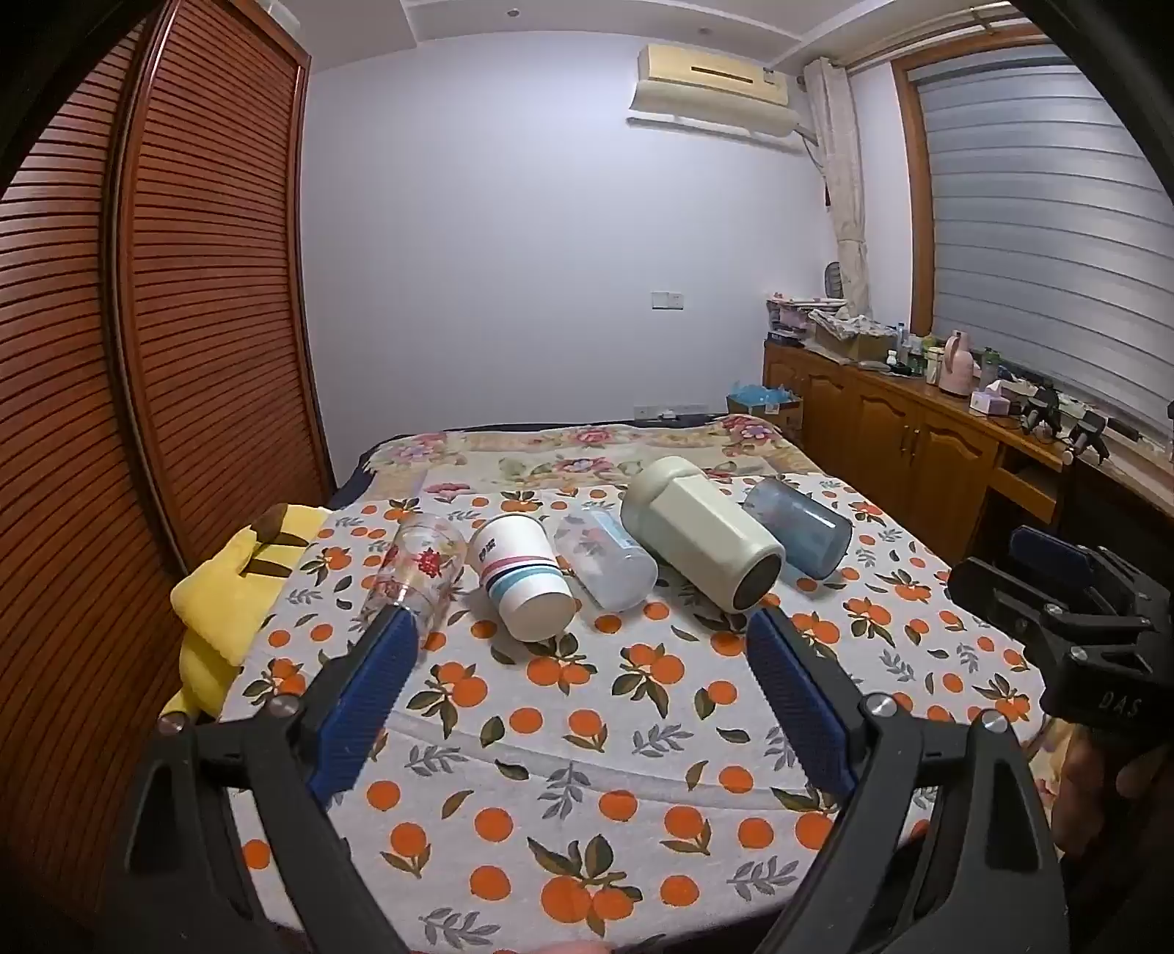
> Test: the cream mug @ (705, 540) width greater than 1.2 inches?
Yes.
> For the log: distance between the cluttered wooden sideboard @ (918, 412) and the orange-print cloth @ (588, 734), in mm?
Looks like 1632 millimeters.
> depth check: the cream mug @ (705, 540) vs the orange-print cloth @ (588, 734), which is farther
The cream mug sits farther back.
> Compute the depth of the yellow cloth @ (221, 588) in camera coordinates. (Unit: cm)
The camera is 43.0 centimeters from the yellow cloth @ (221, 588).
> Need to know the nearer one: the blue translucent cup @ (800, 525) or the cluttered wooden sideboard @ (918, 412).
I'd say the blue translucent cup.
